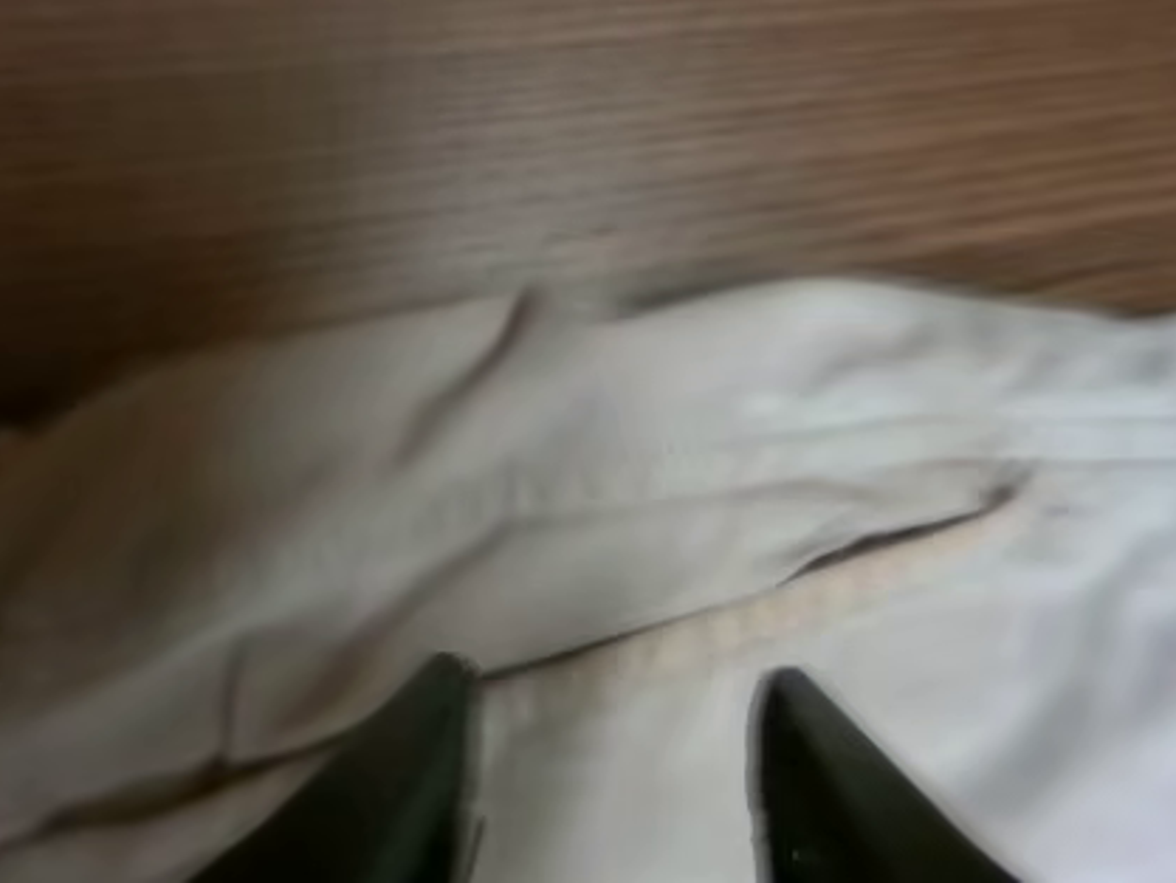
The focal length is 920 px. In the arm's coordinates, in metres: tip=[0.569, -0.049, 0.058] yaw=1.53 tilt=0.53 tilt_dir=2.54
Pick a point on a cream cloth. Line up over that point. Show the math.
Cream cloth: pixel (1126, 517)
Where the gripper would land: (502, 569)
Offset right in the image ≈ 0.132 m
Offset up in the image ≈ 0.003 m
Image right, in the arm's axes = (cos(yaw), sin(yaw)) = (cos(1.53), sin(1.53)) = (0.041, 0.999)
Image up, in the arm's axes = (-sin(yaw), cos(yaw)) = (-0.999, 0.041)
Move = offset right · image right + offset up · image up = 0.132 · (0.041, 0.999) + 0.003 · (-0.999, 0.041) = (0.002, 0.132) m
New position = tip + move = (0.569, -0.049) + (0.002, 0.132) = (0.571, 0.083) m
Distance to move = √(0.002² + 0.132²) = 0.132 m
Lined up already (within 0.02 m)? 0.132 ≥ 0.02, so no
